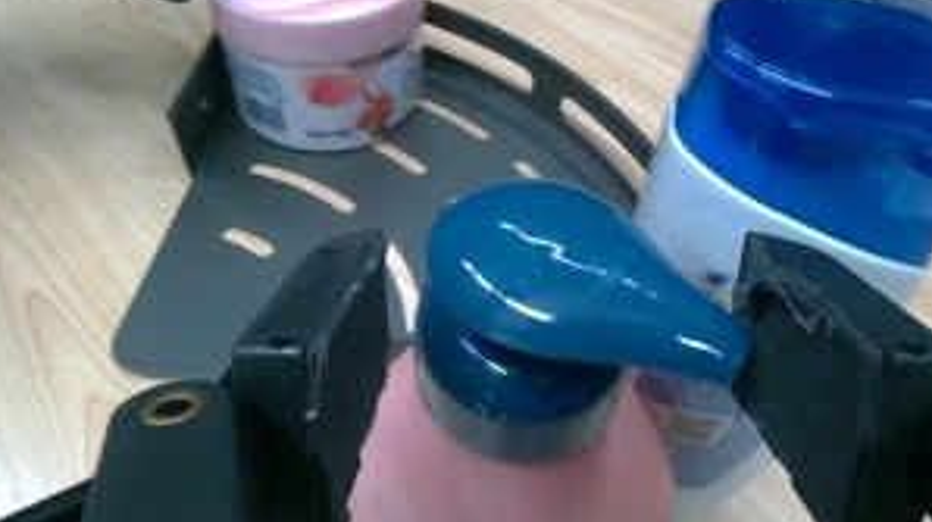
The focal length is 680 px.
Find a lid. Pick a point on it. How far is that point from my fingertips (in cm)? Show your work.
Where the fingertips would meet: at (546, 291), depth ≈ 11.2 cm
Lid: at (824, 107), depth ≈ 10.1 cm
Ahead = object depth − fingertip depth = 10.1 − 11.2 = -1.1 cm
Right of the fingertips ≈ 4.0 cm
Down from the fingertips ≈ -2.8 cm
Straight-line distance = √(ahead² + right² + down²) = √((-1.1)² + 4.0² + (-2.8)²) = 5.0 cm
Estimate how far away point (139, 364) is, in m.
0.244
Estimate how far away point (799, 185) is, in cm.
11.0
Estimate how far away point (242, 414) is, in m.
0.069
